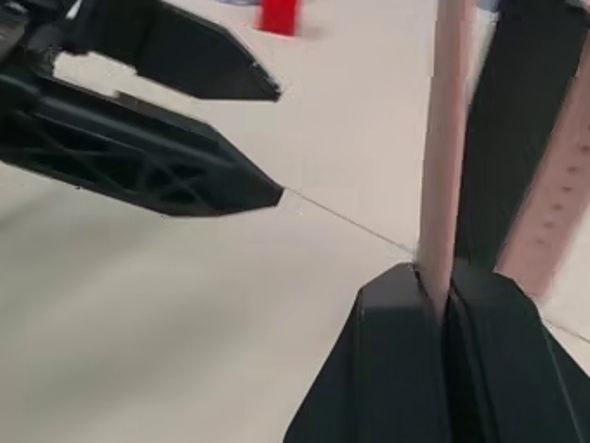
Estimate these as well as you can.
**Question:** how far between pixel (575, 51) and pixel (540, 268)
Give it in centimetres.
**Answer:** 10.3cm

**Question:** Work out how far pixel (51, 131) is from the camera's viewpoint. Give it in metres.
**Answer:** 0.187m

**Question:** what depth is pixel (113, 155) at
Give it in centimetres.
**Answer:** 18.9cm

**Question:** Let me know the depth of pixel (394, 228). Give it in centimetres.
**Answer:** 35.8cm

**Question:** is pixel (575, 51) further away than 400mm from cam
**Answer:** no

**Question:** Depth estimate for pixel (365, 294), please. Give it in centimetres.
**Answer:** 7.9cm

